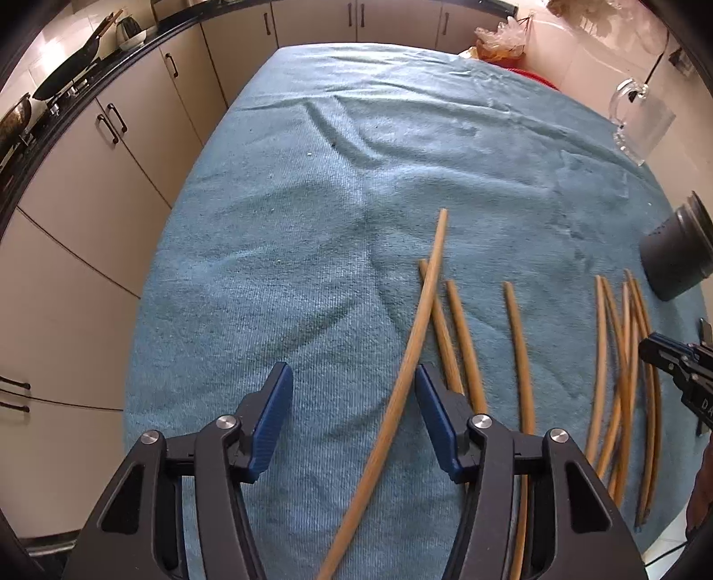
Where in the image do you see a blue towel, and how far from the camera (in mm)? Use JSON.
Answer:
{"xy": [311, 200], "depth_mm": 163}

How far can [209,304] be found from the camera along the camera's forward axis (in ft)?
0.45

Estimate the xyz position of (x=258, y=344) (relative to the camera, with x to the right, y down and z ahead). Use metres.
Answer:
(-0.048, 0.024, 0.130)

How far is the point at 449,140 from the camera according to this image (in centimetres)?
19.1

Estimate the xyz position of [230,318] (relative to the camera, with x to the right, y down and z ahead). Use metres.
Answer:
(-0.066, 0.011, 0.135)

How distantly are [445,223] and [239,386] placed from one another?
14.8 cm

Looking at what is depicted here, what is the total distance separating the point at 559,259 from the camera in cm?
15.3

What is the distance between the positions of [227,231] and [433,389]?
0.476ft

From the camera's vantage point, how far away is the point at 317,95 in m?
0.21

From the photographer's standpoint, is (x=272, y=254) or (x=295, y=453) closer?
(x=295, y=453)

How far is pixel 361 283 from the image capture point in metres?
0.14

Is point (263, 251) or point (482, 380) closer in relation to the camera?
point (482, 380)

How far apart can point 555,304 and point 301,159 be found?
0.20m

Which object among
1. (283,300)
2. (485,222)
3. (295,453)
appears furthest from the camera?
(485,222)

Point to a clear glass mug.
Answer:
(637,120)

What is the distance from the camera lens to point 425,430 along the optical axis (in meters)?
0.12

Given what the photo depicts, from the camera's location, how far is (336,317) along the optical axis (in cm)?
13.7

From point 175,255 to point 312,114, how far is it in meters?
0.16

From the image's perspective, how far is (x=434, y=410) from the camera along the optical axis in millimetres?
88
